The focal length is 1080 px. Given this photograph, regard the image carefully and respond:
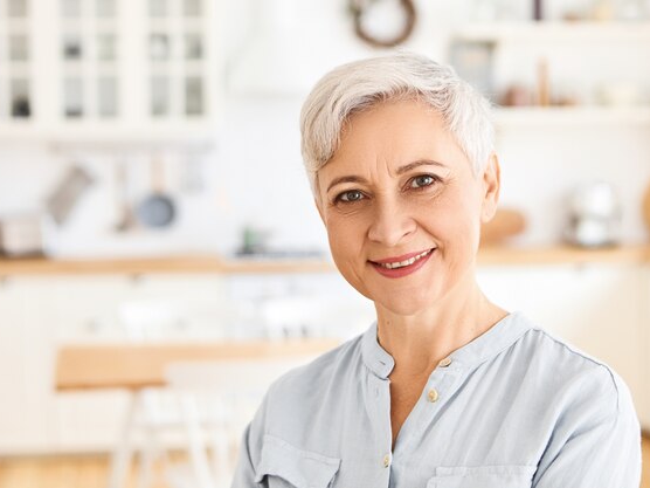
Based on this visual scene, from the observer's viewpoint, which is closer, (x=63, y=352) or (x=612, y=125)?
(x=63, y=352)

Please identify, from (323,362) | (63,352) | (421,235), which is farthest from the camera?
(63,352)

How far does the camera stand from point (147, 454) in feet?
12.5

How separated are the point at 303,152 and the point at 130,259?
3.98m

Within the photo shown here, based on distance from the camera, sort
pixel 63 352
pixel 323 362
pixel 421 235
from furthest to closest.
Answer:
pixel 63 352 > pixel 323 362 > pixel 421 235

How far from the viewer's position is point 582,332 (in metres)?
5.19

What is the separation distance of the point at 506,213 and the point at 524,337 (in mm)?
4254

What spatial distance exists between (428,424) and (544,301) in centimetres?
387

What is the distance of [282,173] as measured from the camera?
218 inches

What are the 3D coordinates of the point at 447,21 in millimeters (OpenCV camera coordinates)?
(634, -1153, 5610)

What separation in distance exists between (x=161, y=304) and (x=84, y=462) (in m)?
1.29

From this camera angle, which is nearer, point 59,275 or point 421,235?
point 421,235

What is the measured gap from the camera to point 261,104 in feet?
18.1

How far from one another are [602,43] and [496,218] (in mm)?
1070

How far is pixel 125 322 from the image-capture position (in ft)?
13.2

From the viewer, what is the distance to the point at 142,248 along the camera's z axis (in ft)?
18.1

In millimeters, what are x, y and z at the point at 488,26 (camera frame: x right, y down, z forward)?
(819, -1092, 5433)

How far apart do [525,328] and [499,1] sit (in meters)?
4.43

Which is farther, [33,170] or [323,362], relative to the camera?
[33,170]

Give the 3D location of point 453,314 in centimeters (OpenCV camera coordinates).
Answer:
(17, 10, 147)

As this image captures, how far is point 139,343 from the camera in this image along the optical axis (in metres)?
3.63

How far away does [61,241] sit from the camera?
5.46m

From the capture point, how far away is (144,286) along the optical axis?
495 centimetres
